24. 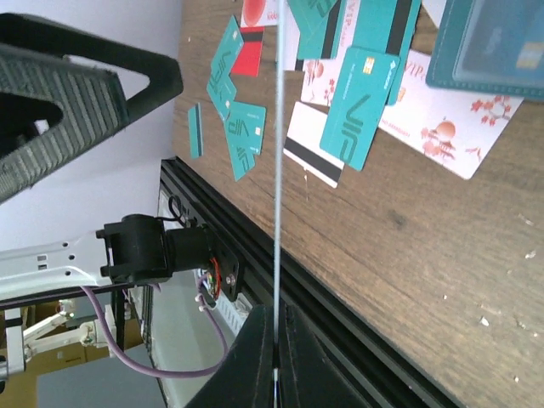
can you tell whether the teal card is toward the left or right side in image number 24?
right

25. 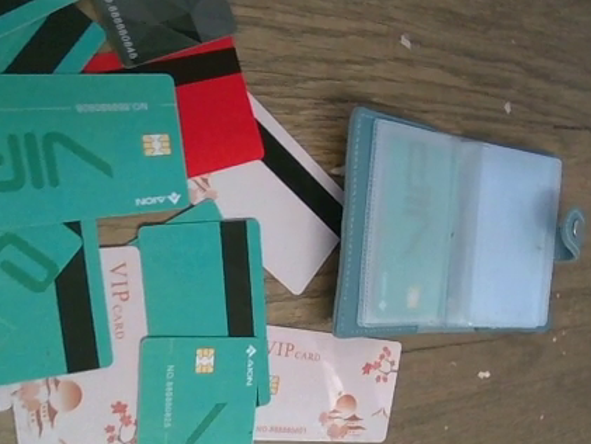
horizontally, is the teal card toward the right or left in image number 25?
left

